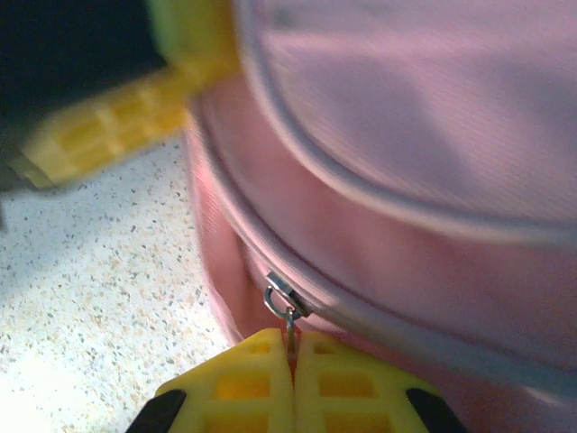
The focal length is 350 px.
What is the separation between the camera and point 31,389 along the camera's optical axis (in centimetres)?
22.0

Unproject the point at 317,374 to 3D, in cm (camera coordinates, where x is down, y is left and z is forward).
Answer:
(3.0, -0.5, 6.9)

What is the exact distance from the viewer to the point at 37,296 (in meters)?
0.222

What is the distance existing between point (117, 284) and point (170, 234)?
0.046 m

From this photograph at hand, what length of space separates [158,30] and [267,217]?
4.7 centimetres

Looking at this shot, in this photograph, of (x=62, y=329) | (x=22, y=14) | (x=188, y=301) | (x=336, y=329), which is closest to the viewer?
(x=22, y=14)

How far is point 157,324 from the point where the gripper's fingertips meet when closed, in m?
0.129

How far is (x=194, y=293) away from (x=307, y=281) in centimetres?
12.2

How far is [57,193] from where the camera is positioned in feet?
0.727

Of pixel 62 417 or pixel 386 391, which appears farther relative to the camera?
pixel 62 417

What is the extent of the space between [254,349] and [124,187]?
0.162 metres

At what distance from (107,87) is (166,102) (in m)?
0.020

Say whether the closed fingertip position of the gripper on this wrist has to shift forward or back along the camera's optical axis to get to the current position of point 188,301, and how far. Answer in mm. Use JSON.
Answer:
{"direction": "forward", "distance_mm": 97}

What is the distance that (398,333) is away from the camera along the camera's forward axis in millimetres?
75

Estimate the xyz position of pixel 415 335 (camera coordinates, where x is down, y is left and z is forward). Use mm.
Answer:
(24, -27, 75)

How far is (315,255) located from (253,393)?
33mm

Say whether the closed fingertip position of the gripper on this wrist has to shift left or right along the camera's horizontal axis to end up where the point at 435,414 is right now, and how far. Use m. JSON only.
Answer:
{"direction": "right", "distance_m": 0.022}

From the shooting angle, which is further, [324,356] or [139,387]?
[139,387]

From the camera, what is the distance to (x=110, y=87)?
6.4 cm

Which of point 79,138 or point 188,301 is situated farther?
point 188,301

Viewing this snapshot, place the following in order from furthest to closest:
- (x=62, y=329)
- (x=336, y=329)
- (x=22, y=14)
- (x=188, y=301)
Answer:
(x=62, y=329) → (x=188, y=301) → (x=336, y=329) → (x=22, y=14)

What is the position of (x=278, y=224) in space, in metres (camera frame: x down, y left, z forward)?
(0.001, 0.003, 0.089)

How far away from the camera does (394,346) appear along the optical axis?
0.077 m

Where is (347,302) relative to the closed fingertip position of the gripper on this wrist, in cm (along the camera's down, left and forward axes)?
(-1.6, -1.2, -1.3)

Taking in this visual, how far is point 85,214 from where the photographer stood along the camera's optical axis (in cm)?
21.4

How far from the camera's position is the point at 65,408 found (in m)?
0.212

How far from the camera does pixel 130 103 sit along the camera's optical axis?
0.073 meters
